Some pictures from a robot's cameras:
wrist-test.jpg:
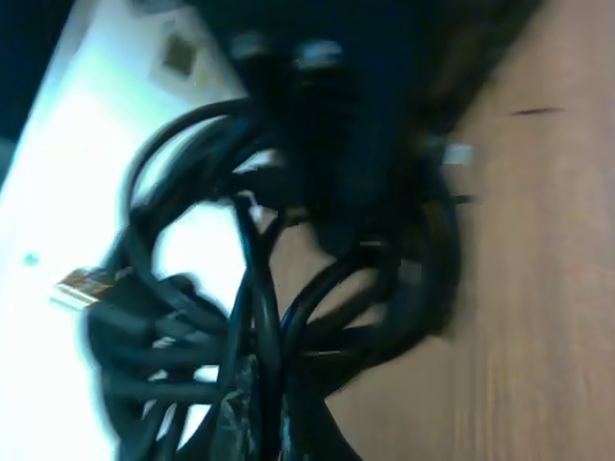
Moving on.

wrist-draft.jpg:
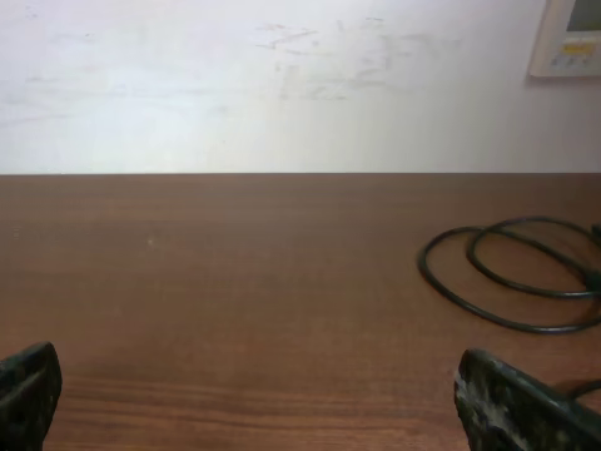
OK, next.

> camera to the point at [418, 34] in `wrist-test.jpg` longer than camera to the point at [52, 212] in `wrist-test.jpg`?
no
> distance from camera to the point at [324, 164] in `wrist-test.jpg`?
about 10.0 cm
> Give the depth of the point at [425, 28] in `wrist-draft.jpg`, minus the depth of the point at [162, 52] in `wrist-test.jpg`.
-16.5 cm
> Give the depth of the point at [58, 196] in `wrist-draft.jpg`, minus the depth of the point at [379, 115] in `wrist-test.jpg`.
47.3 cm
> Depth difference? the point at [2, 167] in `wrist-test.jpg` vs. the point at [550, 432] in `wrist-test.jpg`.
about 23.1 cm
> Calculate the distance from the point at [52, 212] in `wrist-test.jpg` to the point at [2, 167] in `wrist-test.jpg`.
about 10.9 cm
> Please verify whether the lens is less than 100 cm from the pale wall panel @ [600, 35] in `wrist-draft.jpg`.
yes
